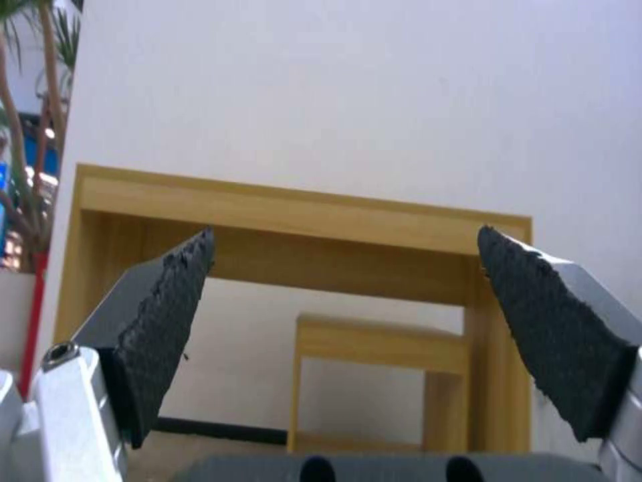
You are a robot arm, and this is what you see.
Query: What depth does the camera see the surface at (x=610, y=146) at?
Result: 166.4 cm
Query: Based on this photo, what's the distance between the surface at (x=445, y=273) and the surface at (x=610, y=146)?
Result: 117.5 cm
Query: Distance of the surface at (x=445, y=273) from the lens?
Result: 127.6 cm
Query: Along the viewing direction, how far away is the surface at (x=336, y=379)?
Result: 153.2 cm
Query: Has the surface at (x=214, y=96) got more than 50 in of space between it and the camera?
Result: yes
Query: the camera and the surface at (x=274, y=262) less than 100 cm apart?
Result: no
